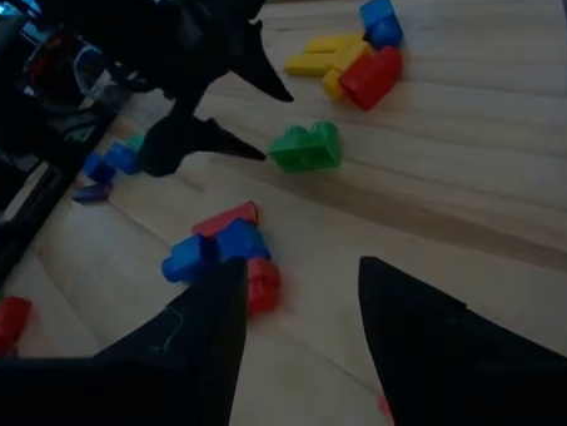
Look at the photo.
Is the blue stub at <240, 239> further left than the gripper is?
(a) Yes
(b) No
a

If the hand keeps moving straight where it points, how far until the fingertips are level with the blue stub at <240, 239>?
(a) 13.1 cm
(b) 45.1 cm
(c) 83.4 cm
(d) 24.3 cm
d

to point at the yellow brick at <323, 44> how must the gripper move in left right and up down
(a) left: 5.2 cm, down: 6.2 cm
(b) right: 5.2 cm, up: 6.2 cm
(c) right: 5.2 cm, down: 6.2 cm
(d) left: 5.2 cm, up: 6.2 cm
b

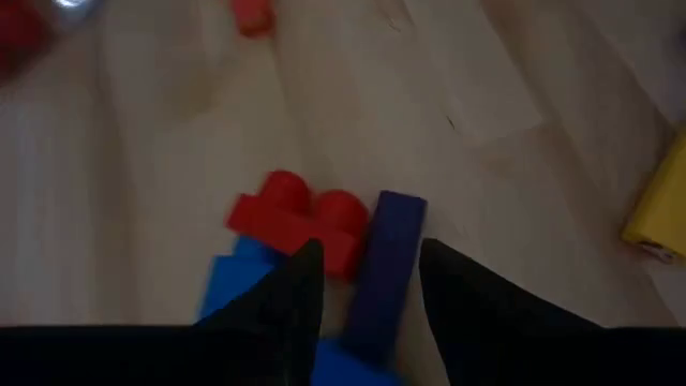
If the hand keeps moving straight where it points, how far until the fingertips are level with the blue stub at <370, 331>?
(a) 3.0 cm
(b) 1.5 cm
a

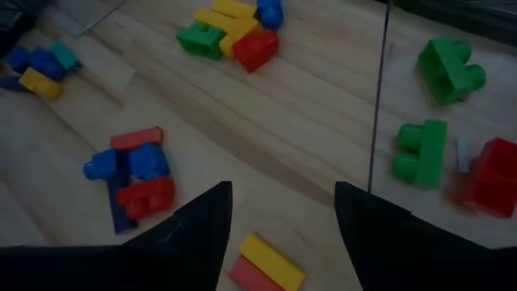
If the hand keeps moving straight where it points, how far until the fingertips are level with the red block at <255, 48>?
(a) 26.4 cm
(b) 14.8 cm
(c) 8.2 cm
a

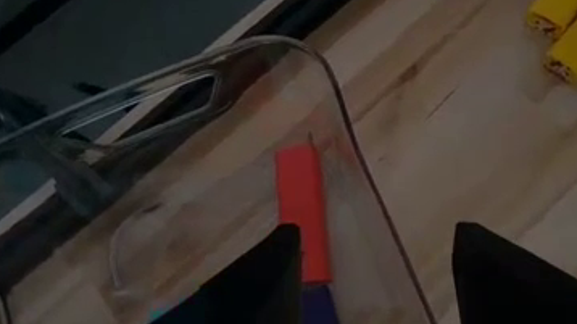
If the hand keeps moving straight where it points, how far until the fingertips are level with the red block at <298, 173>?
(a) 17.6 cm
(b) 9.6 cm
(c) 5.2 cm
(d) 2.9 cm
a

